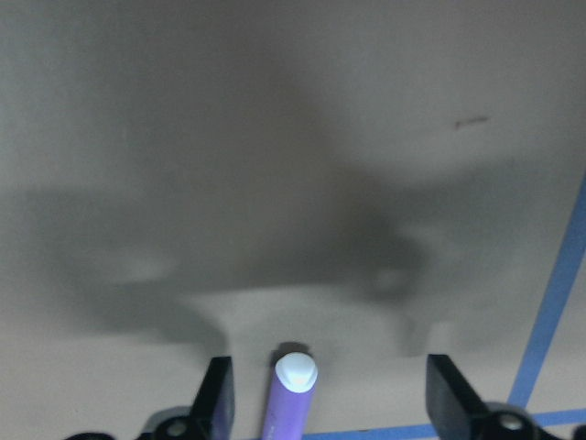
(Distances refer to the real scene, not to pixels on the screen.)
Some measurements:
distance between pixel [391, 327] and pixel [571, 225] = 7 cm
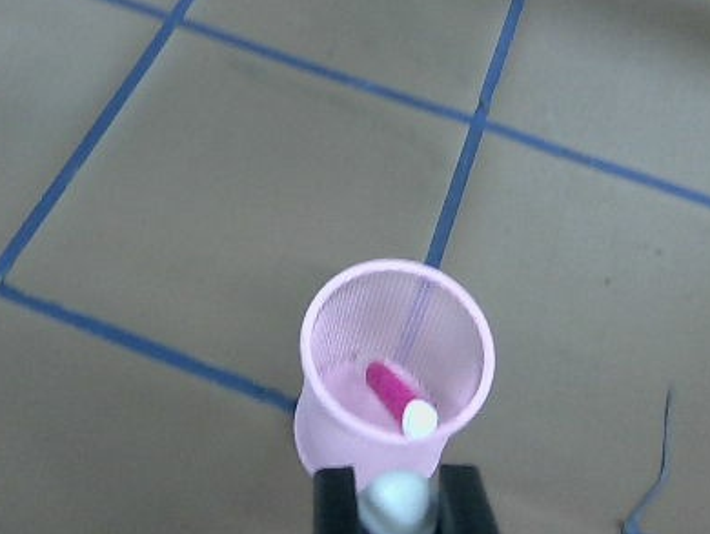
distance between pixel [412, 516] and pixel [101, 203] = 43 cm
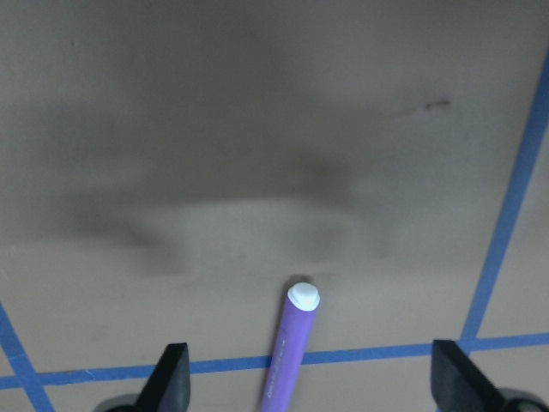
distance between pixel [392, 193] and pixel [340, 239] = 3 cm
